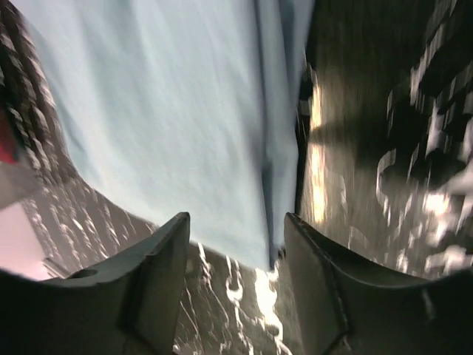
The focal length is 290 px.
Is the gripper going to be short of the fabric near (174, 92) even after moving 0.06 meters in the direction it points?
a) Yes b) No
a)
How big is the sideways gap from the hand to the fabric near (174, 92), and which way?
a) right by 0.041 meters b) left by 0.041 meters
b)
